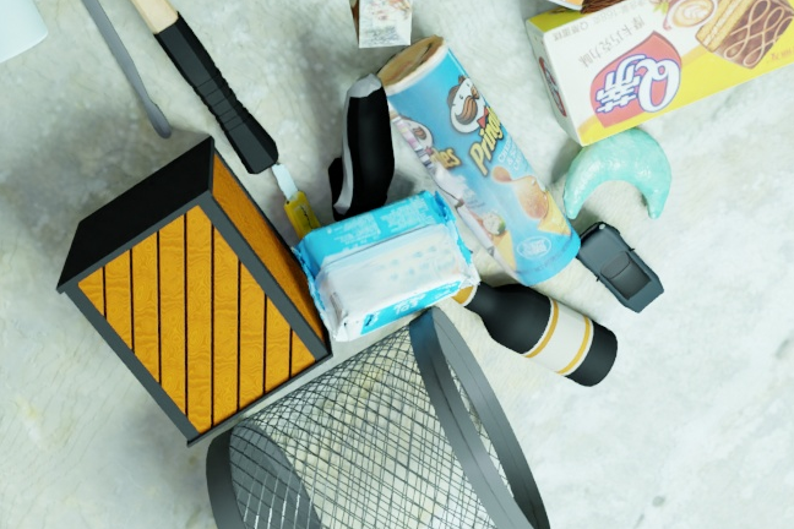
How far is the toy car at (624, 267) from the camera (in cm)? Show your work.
Edge pixels: (586, 231), (649, 303)
Real span across the line of sight ≈ 8.8 cm
Span in the image = √((649 − 586)² + (303 − 231)²) = 96 px
Focal length ≈ 1120 px
Distance from the camera = focal length × real span ÷ span in the image = 1120 × 8.8 ÷ 96 = 102.7 cm
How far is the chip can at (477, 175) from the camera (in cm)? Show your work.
Edge pixels: (397, 54), (553, 276)
Real span across the line of sight ≈ 23.4 cm
Span in the image = √((553 − 397)² + (276 − 54)²) = 271 px
Distance from the camera = focal length × real span ÷ span in the image = 1120 × 23.4 ÷ 271 = 96.7 cm
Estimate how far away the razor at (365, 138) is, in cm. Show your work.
Edge pixels: (357, 80), (369, 211)
Real span across the line of sight ≈ 10.9 cm
Span in the image = √((369 − 357)² + (211 − 80)²) = 132 px
Distance from the camera = focal length × real span ÷ span in the image = 1120 × 10.9 ÷ 132 = 92.5 cm
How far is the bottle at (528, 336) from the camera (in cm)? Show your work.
Edge pixels: (462, 290), (613, 366)
Real span across the line of sight ≈ 15.4 cm
Span in the image = √((613 − 462)² + (366 − 290)²) = 169 px
Distance from the camera = focal length × real span ÷ span in the image = 1120 × 15.4 ÷ 169 = 102.1 cm
